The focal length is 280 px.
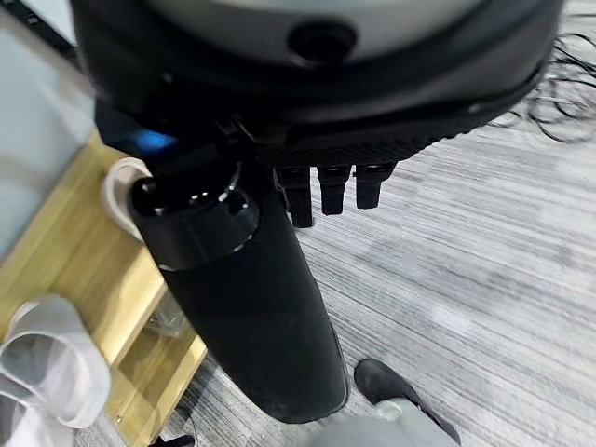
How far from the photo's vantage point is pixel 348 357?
1.880ft

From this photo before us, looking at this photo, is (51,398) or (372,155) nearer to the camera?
(372,155)

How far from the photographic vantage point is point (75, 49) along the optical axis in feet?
1.191

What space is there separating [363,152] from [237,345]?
55mm

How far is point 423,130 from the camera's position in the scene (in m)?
0.053

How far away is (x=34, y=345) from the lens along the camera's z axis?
1.176ft

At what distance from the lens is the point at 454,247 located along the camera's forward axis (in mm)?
593

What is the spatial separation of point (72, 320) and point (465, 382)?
2.059 feet

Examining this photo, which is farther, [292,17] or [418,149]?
[418,149]

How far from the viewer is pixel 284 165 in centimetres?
6.7

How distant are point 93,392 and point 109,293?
11.9 cm

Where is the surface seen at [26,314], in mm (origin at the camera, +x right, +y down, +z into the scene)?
(-384, 116, 392)

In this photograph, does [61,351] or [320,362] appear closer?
[320,362]

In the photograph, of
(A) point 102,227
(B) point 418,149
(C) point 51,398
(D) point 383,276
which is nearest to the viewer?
(B) point 418,149

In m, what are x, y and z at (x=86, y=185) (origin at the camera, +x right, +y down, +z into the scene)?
(-0.332, -0.073, 0.439)

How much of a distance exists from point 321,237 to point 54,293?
511 millimetres

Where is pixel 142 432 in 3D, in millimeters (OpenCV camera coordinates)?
(-290, 373, 521)

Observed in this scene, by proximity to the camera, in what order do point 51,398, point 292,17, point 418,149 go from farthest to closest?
point 51,398
point 418,149
point 292,17

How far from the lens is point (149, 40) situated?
0.042 meters

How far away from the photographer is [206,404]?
60.8 cm

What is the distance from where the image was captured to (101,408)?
321 millimetres
